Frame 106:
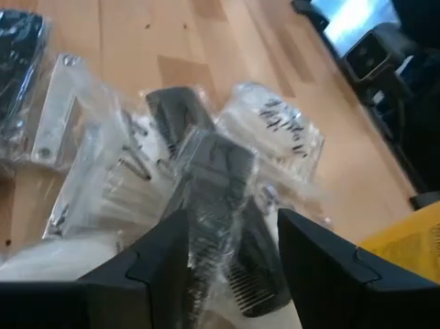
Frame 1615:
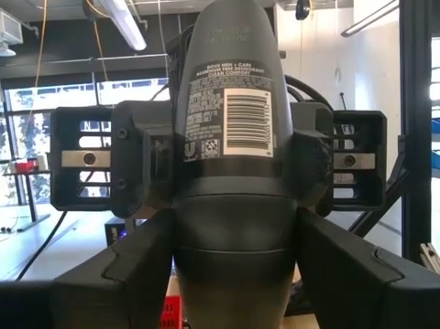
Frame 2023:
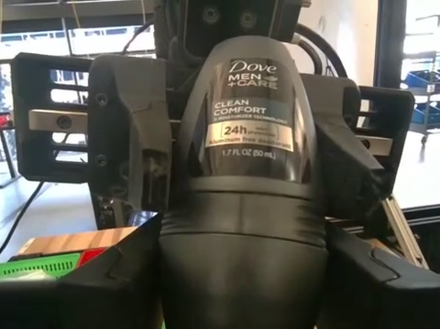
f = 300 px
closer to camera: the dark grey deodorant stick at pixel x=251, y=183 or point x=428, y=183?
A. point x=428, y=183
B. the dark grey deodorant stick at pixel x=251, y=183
B
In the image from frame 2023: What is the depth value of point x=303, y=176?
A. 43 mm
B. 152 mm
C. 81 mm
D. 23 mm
C
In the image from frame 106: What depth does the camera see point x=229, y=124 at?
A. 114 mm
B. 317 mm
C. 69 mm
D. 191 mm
D
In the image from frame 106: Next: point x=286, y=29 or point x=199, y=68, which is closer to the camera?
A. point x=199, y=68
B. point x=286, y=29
A
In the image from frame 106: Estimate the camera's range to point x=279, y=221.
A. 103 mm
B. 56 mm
A
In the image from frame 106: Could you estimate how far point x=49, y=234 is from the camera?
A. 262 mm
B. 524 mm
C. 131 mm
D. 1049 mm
C
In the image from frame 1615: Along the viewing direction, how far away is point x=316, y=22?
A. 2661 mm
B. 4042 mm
B
